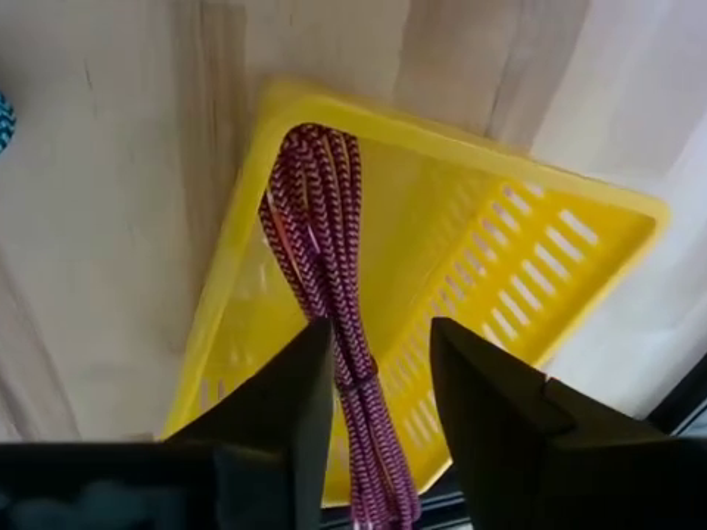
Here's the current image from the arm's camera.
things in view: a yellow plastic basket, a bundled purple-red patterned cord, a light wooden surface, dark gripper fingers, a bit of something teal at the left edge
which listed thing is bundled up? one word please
cord
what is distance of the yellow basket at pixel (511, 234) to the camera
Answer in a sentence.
It's about 16 centimetres away.
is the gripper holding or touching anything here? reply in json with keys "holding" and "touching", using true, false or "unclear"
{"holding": false, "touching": "unclear"}
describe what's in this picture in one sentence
a dark two-fingered gripper is open over a bundle of purple-red patterned cord lying in a yellow plastic basket on a light wooden surface.
